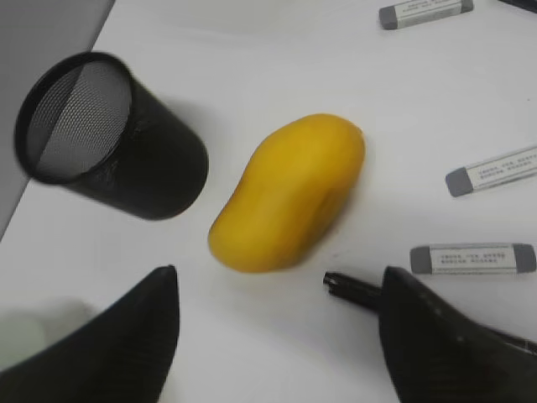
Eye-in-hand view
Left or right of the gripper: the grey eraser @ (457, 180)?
right
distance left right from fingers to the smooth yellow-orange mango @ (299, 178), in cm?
right by 1.4 cm
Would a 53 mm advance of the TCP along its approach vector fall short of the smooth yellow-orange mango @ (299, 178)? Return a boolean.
true
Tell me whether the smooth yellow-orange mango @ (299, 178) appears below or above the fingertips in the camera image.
above
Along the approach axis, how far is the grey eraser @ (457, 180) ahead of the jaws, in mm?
around 136 mm
